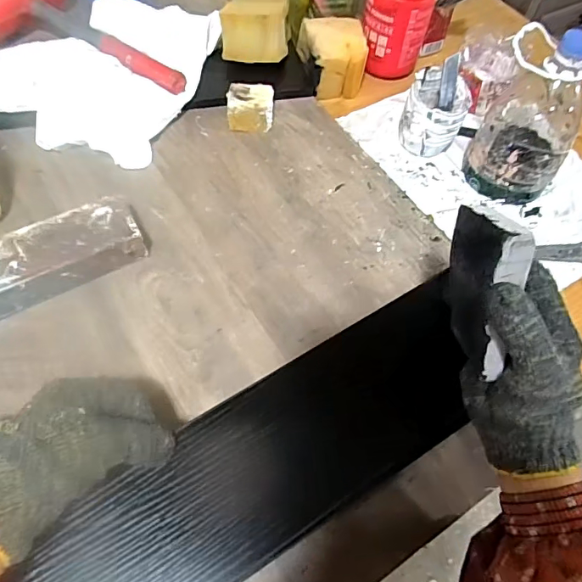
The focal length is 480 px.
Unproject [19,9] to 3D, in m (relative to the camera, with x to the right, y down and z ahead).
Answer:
(-0.338, -0.350, 0.597)

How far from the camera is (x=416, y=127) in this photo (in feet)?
1.851

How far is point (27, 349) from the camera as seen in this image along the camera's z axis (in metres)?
0.408

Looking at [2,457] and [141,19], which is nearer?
[2,457]

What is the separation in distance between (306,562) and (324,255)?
0.272 m

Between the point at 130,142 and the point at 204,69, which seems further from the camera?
the point at 204,69

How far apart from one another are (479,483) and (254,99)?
45.4 cm

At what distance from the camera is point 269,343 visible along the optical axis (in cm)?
43.3

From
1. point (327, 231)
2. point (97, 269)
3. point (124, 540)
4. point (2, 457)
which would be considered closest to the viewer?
point (2, 457)

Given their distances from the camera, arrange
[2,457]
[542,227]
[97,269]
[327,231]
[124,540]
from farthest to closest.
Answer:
[542,227] → [327,231] → [97,269] → [124,540] → [2,457]

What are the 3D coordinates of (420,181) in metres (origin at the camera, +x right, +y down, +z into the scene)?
(0.154, -0.130, 0.572)

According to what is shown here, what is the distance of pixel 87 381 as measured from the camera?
0.305 metres

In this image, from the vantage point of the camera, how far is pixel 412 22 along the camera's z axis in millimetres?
608

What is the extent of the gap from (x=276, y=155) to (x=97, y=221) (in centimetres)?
21.7

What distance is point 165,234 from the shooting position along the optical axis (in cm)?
48.4

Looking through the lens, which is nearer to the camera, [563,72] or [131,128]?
[563,72]

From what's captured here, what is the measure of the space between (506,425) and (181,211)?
0.361 meters

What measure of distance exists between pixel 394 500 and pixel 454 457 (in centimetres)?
6.3

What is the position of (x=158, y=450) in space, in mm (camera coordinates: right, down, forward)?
(-83, 99, 299)

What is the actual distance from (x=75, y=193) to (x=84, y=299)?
0.136 metres

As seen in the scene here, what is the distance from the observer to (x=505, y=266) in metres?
0.285

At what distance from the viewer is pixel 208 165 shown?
543 millimetres

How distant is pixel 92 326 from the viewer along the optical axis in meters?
0.423
